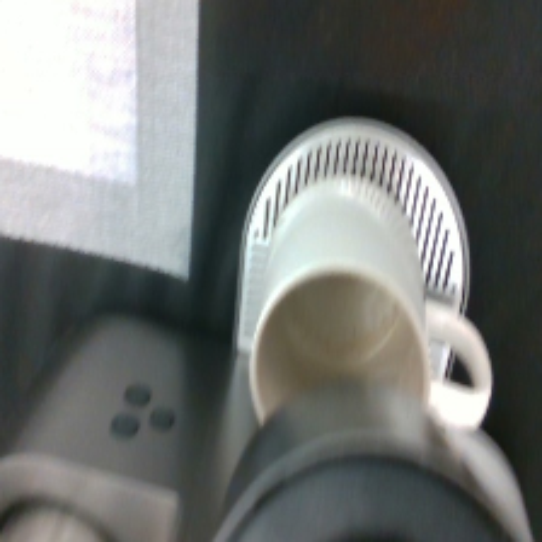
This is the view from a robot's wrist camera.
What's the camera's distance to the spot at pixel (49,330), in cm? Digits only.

46.4

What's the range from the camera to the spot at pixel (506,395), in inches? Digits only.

16.8

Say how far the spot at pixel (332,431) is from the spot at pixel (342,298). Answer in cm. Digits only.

21.7

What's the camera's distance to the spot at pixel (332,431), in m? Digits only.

0.180

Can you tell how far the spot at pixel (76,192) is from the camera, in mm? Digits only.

428

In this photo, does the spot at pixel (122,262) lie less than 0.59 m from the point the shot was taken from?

yes

